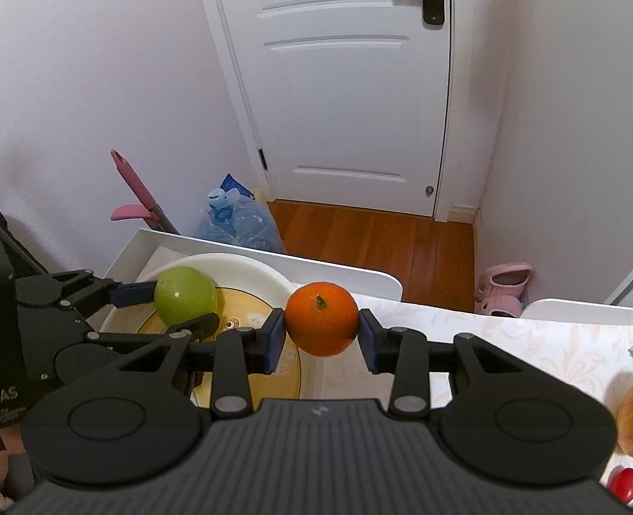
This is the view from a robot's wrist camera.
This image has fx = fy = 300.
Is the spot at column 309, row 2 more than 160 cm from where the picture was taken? nope
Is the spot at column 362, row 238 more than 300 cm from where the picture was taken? nope
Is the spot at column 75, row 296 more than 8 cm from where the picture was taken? yep
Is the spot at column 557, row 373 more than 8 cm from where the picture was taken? yep
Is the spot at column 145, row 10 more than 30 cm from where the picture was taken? yep
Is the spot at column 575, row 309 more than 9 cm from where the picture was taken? yep
